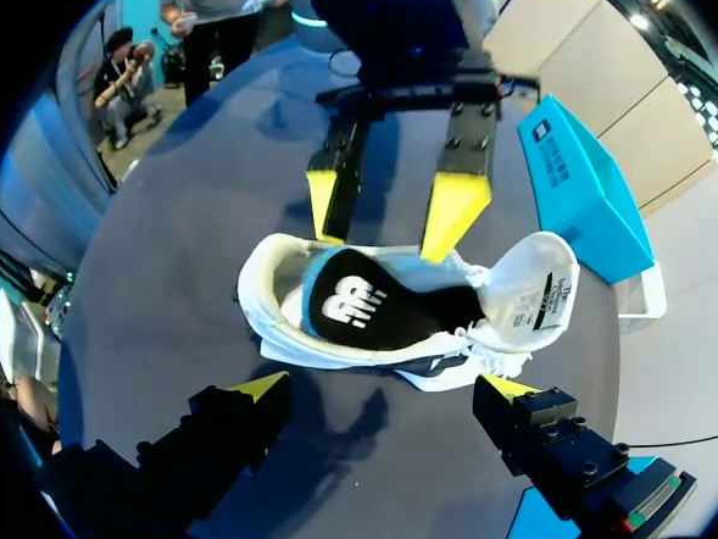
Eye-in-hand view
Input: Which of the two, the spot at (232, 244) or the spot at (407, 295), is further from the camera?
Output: The spot at (232, 244)
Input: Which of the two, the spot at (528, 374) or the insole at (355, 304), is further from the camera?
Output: The spot at (528, 374)
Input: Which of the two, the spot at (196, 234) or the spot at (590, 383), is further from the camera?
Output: The spot at (590, 383)
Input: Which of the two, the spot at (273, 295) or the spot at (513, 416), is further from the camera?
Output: The spot at (273, 295)
